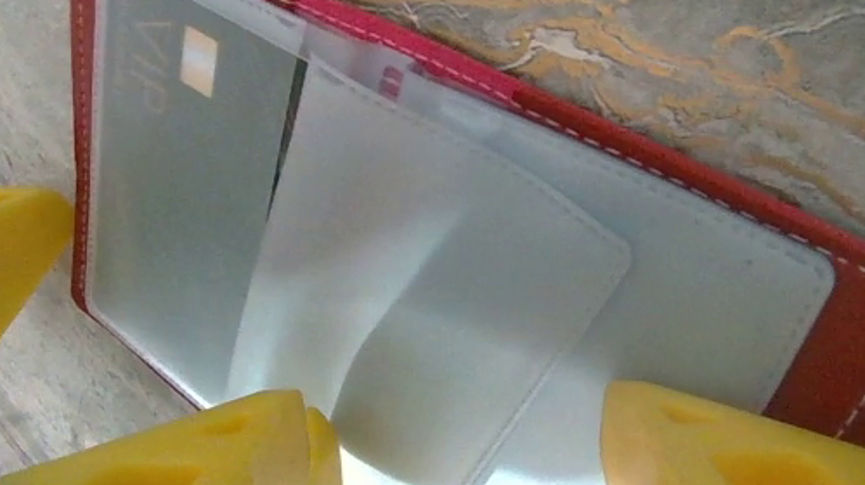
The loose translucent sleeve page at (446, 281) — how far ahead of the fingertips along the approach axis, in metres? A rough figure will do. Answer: Roughly 0.02 metres.
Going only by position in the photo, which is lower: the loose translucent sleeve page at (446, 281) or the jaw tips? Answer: The jaw tips.
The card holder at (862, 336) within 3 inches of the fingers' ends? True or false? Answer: True.
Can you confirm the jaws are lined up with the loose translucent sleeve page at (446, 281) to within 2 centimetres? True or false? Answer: True.
